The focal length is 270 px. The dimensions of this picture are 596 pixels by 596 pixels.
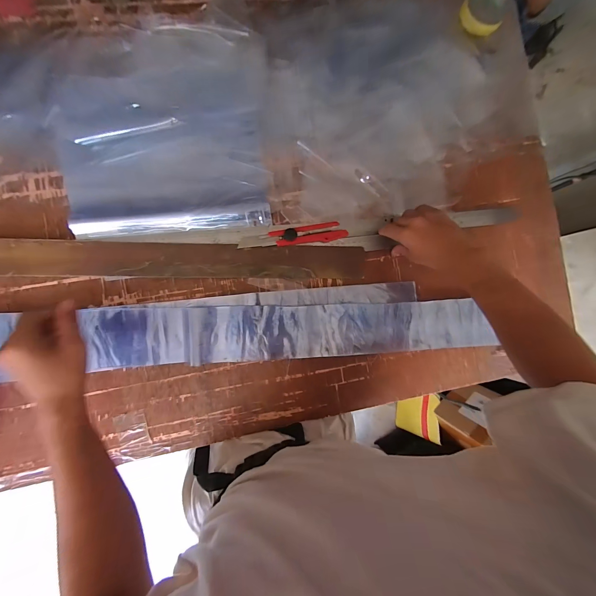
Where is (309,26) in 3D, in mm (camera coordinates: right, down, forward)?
(20, -452, 455)

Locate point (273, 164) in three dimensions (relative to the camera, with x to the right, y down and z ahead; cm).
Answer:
(-4.1, -22.8, 46.9)

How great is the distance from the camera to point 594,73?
33.72 inches

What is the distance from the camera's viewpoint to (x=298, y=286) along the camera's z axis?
48.1cm

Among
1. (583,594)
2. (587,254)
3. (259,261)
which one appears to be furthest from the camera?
(587,254)

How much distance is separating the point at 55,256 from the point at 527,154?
875 millimetres

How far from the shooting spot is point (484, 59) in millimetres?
520

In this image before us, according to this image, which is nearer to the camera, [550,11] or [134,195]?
[134,195]

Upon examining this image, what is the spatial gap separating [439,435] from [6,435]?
1.257 metres

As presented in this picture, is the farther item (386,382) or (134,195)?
(386,382)

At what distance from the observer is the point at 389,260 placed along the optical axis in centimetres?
50.3

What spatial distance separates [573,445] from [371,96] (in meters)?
0.533

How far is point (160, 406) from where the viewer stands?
0.445 m

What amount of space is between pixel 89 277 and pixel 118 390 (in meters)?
0.186

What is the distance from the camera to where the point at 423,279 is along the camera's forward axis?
503 millimetres

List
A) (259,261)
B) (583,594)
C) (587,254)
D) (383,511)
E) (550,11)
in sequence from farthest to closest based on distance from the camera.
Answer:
(550,11) → (587,254) → (259,261) → (383,511) → (583,594)

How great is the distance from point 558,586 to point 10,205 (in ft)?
2.438

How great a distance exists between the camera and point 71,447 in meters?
0.301

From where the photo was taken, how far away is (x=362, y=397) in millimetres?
490

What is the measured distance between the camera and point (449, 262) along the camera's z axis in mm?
397

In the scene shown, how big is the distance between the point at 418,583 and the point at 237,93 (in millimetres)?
604

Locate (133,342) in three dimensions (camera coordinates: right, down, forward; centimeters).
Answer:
(-26.0, 7.0, 43.3)

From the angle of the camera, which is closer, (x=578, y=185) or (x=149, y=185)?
(x=149, y=185)
